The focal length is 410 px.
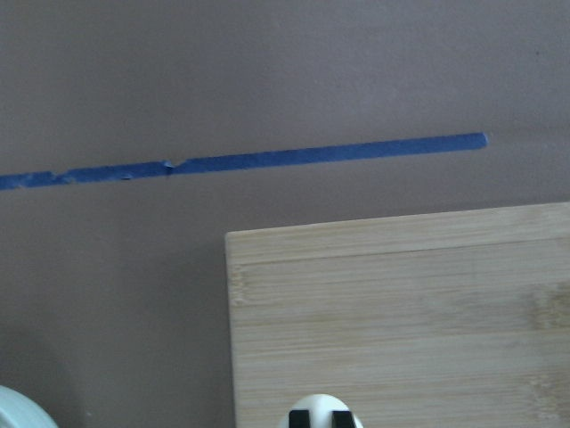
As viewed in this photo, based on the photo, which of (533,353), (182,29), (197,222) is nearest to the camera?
(533,353)

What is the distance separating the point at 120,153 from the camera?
0.271 meters

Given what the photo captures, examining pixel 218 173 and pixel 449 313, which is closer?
pixel 449 313

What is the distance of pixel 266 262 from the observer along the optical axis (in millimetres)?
235

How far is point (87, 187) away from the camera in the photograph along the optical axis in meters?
0.270

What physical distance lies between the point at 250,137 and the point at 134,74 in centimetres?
9.3

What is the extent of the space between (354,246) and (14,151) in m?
0.235

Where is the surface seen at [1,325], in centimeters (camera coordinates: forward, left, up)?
(26.1, 18.1, -7.2)

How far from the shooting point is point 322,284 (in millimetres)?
230

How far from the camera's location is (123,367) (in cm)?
25.1

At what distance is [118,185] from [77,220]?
3.5 centimetres

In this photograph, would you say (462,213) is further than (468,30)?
No

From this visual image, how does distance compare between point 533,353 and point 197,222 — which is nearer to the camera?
point 533,353

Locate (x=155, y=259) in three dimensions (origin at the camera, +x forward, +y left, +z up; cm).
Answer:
(25.9, 8.2, -2.9)

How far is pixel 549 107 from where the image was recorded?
251mm

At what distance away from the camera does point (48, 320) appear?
25.9 cm

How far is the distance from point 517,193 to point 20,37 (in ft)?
1.144

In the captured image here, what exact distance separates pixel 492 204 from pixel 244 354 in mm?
169

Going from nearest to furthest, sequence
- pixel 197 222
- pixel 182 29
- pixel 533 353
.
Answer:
1. pixel 533 353
2. pixel 197 222
3. pixel 182 29

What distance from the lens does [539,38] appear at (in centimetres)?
25.8

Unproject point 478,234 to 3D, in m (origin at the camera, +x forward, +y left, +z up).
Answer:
(0.227, -0.106, -0.012)

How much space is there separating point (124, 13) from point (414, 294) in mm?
266

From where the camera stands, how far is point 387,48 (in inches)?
10.47
